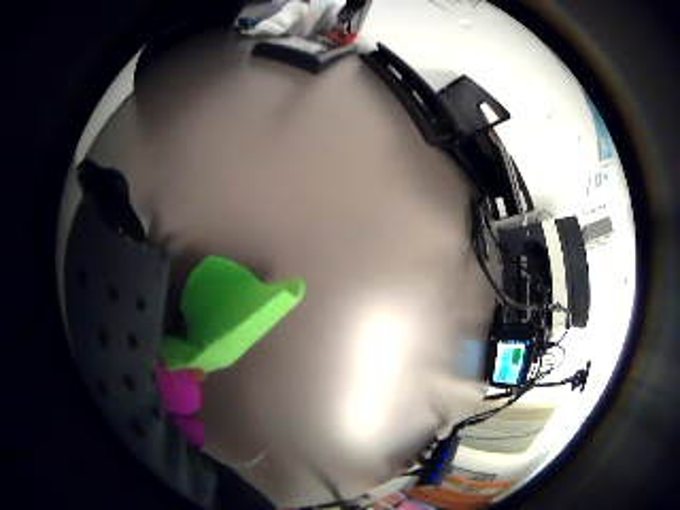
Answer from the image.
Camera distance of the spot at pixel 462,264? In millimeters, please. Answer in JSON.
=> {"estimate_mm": 166}
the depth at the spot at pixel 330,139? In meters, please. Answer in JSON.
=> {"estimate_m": 0.100}
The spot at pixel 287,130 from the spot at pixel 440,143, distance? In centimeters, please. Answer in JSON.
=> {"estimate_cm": 22.4}
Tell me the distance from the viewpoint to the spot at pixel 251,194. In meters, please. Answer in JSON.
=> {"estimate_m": 0.068}
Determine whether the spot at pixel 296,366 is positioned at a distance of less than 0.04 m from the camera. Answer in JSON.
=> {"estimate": false}
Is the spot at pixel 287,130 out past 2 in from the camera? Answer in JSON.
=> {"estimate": true}
